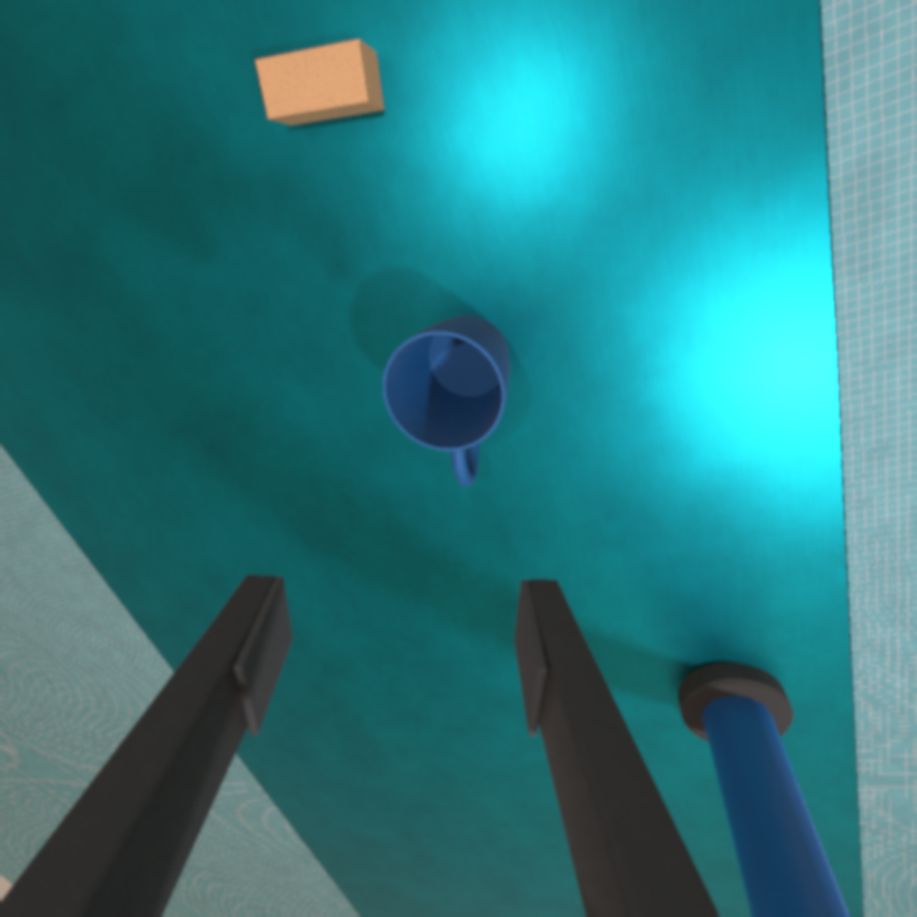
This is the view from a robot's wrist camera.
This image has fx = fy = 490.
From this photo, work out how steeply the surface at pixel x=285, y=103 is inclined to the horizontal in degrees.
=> ~1°
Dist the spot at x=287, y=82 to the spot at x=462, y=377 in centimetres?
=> ~20.2 cm
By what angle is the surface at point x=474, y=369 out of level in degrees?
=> ~0°
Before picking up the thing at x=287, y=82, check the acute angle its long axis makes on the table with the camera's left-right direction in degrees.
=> ~6°
